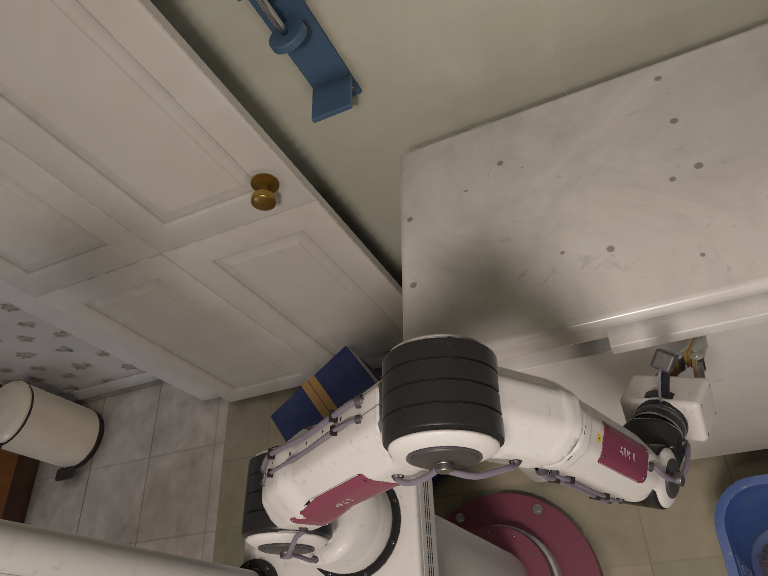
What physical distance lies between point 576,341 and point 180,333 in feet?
4.167

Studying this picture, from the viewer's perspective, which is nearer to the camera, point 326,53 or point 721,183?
point 721,183

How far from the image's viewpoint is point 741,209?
0.946 meters

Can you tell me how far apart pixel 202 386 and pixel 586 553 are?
1.339m

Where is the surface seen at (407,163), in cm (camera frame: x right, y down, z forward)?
(4.9, -26.1, 133.4)

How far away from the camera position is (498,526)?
63.20 inches

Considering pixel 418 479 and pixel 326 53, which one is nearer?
pixel 418 479

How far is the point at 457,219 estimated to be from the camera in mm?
1186

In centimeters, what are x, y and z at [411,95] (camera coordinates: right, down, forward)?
(6.0, -42.2, 139.5)

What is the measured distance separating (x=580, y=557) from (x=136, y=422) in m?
1.758

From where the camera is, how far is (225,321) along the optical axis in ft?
6.007

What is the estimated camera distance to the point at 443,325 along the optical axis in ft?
3.512

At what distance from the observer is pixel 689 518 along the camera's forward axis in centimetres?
155.5

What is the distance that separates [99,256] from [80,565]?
985 mm

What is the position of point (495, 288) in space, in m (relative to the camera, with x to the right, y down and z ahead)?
(0.186, 0.001, 1.064)

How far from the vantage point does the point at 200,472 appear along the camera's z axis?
2.275 metres

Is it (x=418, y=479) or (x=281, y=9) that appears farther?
(x=281, y=9)

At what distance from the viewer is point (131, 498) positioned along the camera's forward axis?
7.734 ft

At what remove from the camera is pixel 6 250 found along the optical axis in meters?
1.506

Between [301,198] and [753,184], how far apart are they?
849mm

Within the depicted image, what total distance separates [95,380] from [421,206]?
192.2 cm

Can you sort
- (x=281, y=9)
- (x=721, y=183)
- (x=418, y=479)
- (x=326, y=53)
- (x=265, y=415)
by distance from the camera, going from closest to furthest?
(x=418, y=479) < (x=721, y=183) < (x=281, y=9) < (x=326, y=53) < (x=265, y=415)

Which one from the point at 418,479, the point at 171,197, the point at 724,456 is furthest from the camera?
the point at 724,456
